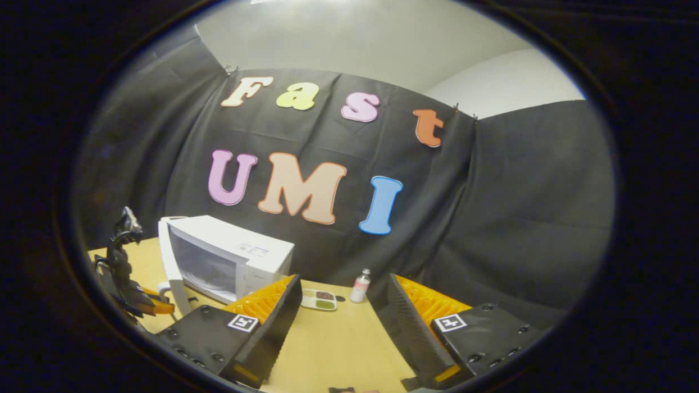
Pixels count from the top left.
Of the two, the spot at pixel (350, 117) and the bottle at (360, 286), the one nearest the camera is the bottle at (360, 286).
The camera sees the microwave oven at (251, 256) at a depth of 41.3cm.
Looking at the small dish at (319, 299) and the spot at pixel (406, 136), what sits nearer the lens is the small dish at (319, 299).
